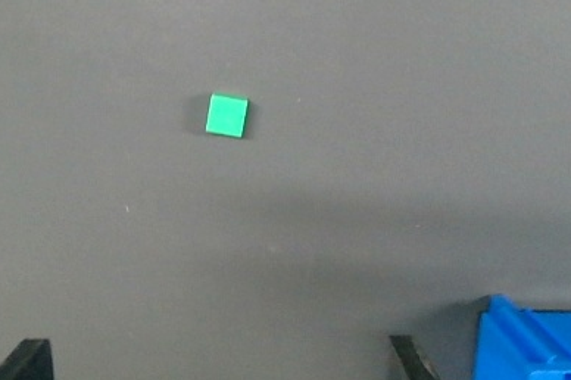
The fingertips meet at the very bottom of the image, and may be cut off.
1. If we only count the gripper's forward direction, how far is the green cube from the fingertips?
41.6 cm
